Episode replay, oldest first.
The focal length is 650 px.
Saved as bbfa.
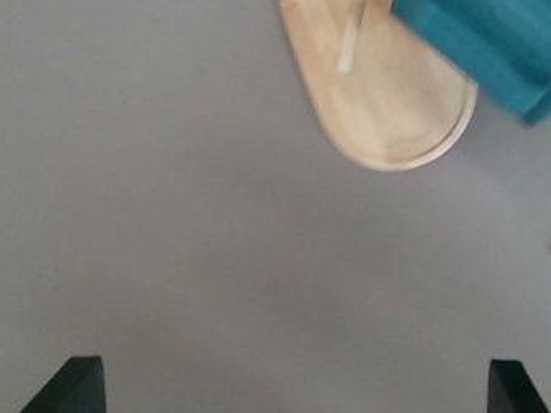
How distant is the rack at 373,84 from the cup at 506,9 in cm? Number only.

25.0

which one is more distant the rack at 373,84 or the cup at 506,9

rack

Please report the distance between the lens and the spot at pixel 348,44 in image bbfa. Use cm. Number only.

39.1

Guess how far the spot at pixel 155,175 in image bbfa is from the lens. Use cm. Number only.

55.2

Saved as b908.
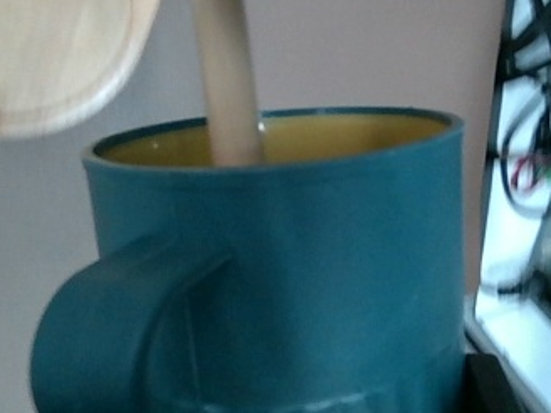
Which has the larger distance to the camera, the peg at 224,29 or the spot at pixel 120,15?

spot at pixel 120,15

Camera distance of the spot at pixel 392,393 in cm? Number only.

11.4

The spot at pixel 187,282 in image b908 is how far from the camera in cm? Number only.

9.4

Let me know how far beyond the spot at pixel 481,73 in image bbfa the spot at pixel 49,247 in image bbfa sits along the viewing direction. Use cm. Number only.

27.5

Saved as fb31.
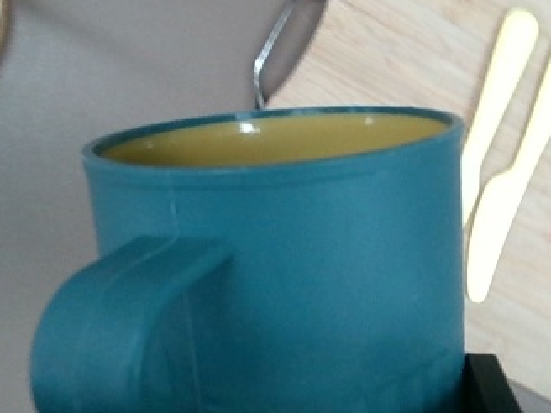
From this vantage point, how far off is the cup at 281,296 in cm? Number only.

10.3

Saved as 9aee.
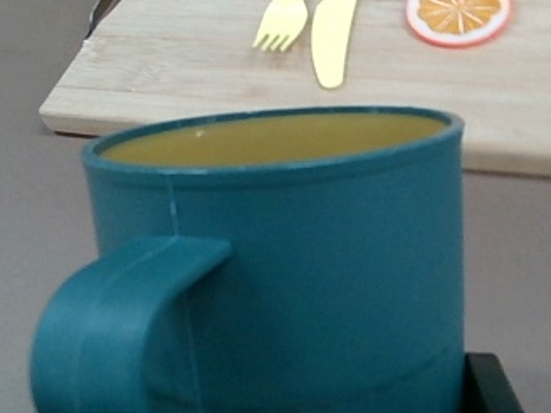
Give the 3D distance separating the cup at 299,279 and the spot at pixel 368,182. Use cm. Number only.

1.9

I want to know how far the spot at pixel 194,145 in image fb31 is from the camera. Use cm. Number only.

15.3

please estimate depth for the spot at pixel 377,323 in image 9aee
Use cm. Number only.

11.0

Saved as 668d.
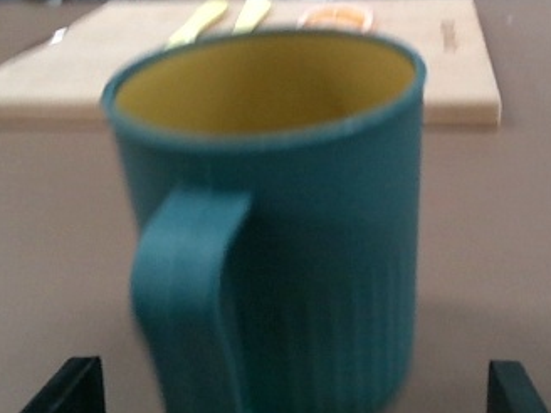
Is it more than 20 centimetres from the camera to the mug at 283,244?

No.

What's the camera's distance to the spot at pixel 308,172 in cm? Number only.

13.5

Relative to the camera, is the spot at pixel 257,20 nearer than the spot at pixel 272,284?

No.

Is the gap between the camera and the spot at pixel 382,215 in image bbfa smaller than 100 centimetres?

Yes.

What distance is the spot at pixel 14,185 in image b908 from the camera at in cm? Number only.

38.4

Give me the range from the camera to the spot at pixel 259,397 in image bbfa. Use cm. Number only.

61.4

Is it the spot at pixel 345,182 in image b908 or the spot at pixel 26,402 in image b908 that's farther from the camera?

spot at pixel 26,402 in image b908

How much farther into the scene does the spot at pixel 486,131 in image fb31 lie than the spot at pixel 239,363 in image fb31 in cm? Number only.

27.0

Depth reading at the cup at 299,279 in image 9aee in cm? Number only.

10.4

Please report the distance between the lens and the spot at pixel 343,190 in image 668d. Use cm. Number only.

14.0

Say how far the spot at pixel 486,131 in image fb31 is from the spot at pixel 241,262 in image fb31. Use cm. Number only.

30.8

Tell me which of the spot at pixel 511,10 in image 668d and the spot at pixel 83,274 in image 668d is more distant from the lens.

spot at pixel 511,10 in image 668d

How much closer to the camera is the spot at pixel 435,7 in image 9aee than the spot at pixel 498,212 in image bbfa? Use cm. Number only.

23.4

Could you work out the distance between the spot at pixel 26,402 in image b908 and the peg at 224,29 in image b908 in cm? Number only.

43.4

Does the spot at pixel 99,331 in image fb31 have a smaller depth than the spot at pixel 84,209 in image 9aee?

Yes.

